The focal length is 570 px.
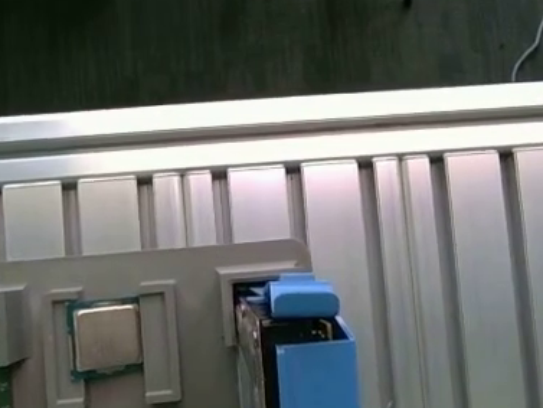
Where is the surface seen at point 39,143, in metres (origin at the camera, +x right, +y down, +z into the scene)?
(-0.123, -0.032, 0.298)

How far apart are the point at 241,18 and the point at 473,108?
0.912m

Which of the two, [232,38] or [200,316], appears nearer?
[200,316]

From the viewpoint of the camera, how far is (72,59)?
3.650 ft

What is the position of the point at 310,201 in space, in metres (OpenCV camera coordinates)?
(0.021, -0.001, 0.307)

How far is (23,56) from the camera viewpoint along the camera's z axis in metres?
1.105

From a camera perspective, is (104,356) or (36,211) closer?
(104,356)

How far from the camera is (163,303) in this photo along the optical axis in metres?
0.280

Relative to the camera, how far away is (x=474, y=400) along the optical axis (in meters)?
0.302

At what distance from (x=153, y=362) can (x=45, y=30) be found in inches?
39.94

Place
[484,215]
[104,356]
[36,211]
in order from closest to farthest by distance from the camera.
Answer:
[104,356], [36,211], [484,215]

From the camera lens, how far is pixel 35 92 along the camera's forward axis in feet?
3.600

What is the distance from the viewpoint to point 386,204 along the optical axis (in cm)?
31.1

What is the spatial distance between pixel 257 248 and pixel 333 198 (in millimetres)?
50

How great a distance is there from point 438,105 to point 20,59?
1004mm

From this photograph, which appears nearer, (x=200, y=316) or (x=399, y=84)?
(x=200, y=316)

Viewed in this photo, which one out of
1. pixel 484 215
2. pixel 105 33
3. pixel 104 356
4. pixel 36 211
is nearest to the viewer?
pixel 104 356

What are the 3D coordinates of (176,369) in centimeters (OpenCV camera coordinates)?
(-4.7, 8.1, 27.6)

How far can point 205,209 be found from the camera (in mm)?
301

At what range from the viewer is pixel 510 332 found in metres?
0.308

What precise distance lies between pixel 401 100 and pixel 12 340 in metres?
0.235

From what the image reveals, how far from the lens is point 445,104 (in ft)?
1.043

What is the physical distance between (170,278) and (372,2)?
3.405ft
